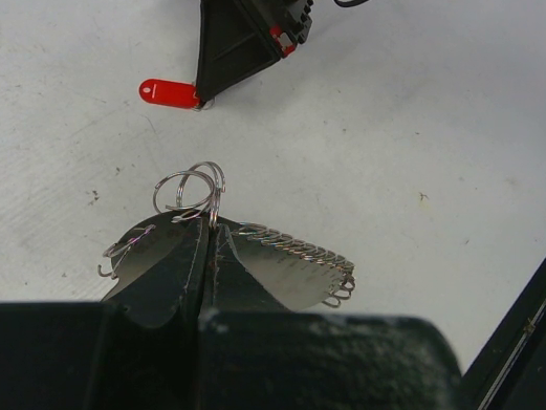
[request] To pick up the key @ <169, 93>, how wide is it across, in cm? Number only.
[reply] 2.2
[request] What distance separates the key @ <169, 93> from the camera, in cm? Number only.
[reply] 32.9
